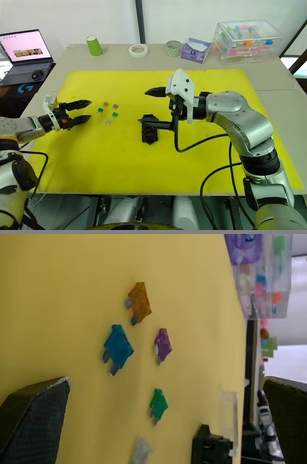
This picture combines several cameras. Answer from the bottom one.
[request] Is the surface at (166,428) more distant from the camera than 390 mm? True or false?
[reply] false
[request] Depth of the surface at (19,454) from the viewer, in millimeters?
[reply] 60 mm
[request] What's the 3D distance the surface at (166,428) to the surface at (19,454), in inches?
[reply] 5.8 in
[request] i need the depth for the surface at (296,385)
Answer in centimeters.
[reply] 8.6 cm
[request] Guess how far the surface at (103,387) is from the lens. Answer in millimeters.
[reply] 122 mm
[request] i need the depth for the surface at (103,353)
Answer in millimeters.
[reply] 122 mm
